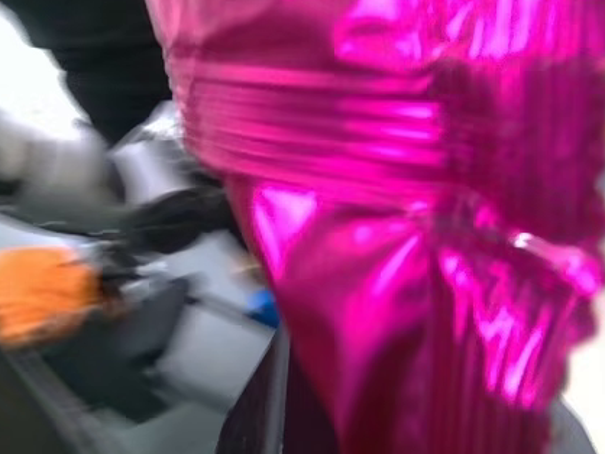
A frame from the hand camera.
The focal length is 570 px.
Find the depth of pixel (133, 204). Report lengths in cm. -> about 36.8 cm
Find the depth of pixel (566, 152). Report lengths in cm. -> about 6.2 cm
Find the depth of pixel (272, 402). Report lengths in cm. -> about 6.3 cm
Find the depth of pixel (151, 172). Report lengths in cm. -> about 37.6 cm
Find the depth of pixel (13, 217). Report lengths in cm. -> about 32.4 cm
